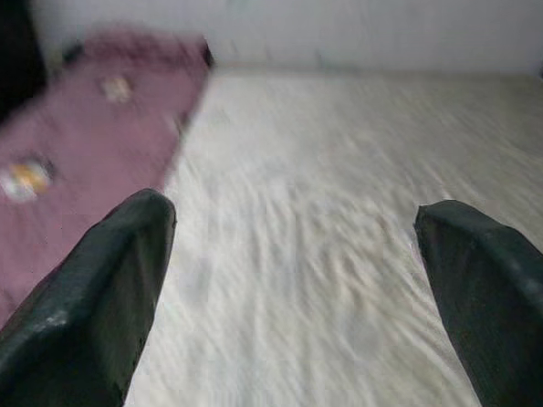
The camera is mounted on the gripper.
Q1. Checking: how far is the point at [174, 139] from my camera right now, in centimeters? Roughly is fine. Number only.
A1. 86

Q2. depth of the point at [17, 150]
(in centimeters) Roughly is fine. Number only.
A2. 81

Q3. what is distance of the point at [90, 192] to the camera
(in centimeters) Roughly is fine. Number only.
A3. 69

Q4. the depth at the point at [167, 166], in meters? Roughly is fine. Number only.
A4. 0.78

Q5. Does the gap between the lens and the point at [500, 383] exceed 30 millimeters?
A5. Yes.

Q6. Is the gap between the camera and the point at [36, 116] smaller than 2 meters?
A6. Yes.

